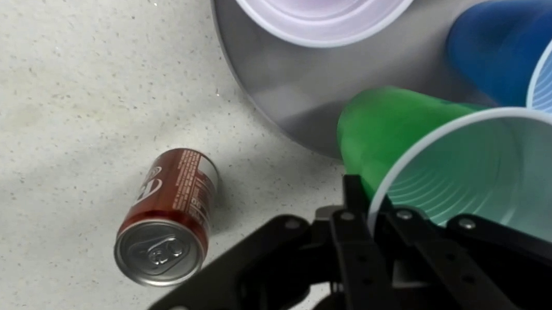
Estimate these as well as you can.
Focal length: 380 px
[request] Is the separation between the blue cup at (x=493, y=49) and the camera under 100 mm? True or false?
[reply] False
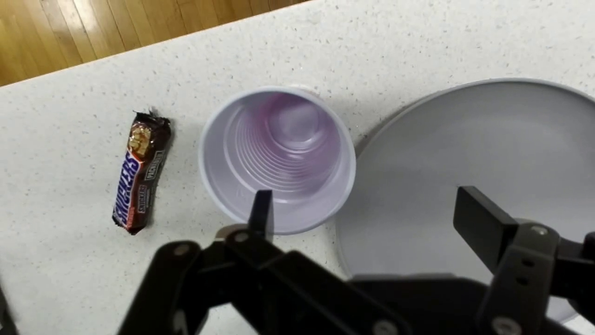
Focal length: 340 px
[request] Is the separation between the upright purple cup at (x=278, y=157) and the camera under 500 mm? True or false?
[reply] True
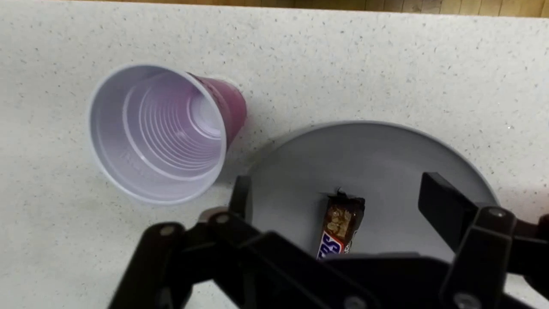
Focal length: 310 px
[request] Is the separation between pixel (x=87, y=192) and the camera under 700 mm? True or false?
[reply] True
